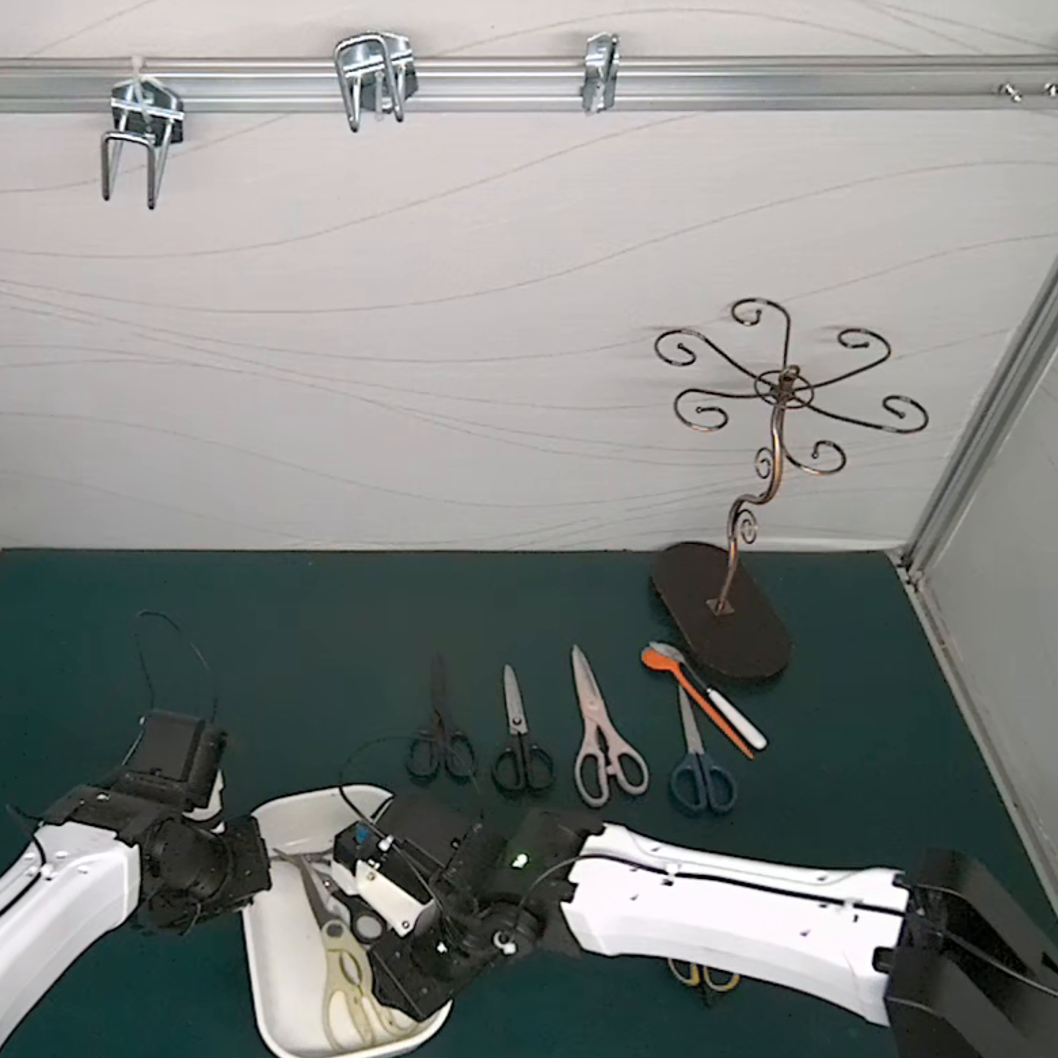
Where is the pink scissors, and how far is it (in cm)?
(608, 761), 104.3 cm
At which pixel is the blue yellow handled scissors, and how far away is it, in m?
(699, 781), 1.026 m
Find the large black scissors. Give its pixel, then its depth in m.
(446, 748), 1.060 m
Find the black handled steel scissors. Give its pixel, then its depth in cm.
(525, 765), 103.8 cm
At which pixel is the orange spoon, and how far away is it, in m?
(651, 658), 1.140 m
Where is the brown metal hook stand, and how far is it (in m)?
(722, 602), 1.160 m
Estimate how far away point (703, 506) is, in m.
1.217
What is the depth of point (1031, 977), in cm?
48.6
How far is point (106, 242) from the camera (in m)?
0.958
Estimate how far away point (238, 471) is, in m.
1.163
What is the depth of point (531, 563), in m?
1.221
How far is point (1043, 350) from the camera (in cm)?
101.9
